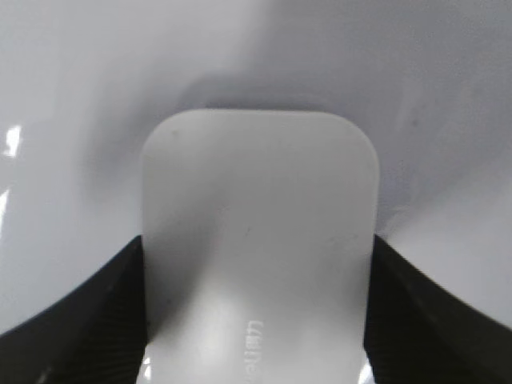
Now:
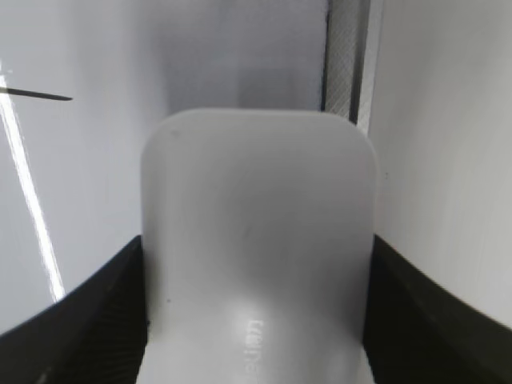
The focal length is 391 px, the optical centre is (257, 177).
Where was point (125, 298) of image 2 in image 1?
on the gripper
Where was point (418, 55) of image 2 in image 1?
out of view
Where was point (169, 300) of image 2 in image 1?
moved
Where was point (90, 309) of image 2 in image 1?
on the gripper
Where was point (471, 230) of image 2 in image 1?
out of view
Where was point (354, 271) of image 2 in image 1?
moved
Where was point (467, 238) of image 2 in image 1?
out of view
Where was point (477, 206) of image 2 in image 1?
out of view
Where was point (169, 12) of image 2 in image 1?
out of view
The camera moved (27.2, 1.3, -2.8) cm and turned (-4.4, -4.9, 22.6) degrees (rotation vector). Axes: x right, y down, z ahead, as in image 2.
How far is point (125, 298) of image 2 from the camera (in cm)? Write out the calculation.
Match in image 1: it moves with the camera, so can't triangulate
Estimated depth ≈ 8.9 cm
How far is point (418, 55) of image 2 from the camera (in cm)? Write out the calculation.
Match in image 1: out of view, so can't triangulate
Estimated depth ≈ 15.0 cm
